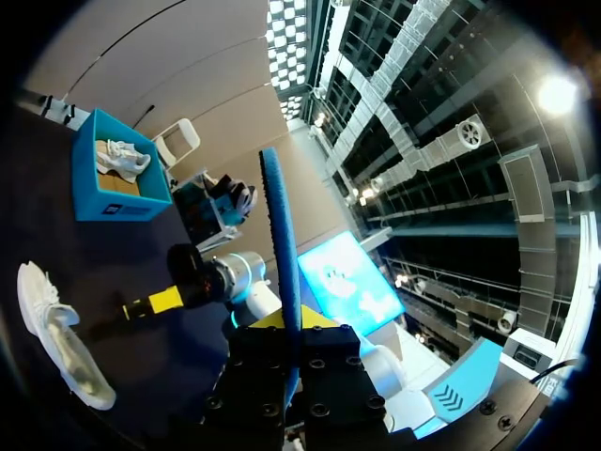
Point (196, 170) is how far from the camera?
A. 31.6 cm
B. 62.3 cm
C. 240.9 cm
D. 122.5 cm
C
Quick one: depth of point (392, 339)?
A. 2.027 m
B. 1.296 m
A
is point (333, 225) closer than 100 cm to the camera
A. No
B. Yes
A
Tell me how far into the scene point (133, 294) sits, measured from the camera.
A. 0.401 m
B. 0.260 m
A
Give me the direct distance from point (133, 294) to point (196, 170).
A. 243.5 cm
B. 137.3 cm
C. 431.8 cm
A
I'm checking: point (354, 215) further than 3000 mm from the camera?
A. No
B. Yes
B
